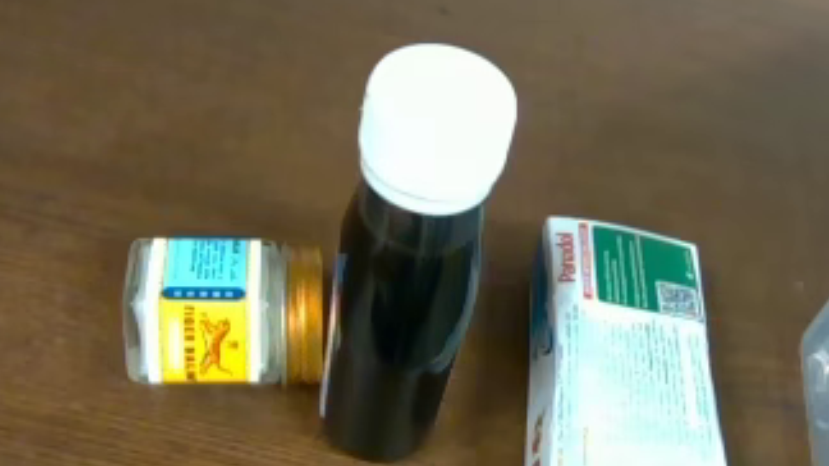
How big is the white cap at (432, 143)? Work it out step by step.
Actual span ≈ 3.4 cm
Edges: (419, 210), (452, 47)
Apparent span = sqrt((452 - 419)^2 + (210 - 47)^2) = 166 px
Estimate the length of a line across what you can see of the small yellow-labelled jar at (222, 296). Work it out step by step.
Actual span ≈ 3.8 cm
Edges: (222, 239), (222, 382)
Apparent span = 382 - 239 = 143 px
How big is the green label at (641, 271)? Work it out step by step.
Actual span ≈ 3.3 cm
Edges: (598, 263), (700, 283)
Apparent span = sqrt((700 - 598)^2 + (283 - 263)^2) = 104 px
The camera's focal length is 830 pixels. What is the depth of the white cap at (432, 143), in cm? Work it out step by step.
Depth = focal length * actual span / apparent span = 830 * 3.4 / 166 = 17.0 cm
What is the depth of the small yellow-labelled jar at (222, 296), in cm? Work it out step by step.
Depth = focal length * actual span / apparent span = 830 * 3.8 / 143 = 22.1 cm
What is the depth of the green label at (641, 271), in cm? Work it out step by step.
Depth = focal length * actual span / apparent span = 830 * 3.3 / 104 = 26.3 cm
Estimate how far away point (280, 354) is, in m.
0.220
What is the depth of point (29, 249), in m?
0.258
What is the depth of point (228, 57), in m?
0.333
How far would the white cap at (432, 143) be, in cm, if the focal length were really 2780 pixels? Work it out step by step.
Depth = focal length * actual span / apparent span = 2780 * 3.4 / 166 = 56.9 cm
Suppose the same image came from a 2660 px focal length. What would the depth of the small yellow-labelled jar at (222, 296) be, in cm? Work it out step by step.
Depth = focal length * actual span / apparent span = 2660 * 3.8 / 143 = 70.7 cm
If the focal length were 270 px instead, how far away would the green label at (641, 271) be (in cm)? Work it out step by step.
Depth = focal length * actual span / apparent span = 270 * 3.3 / 104 = 8.6 cm
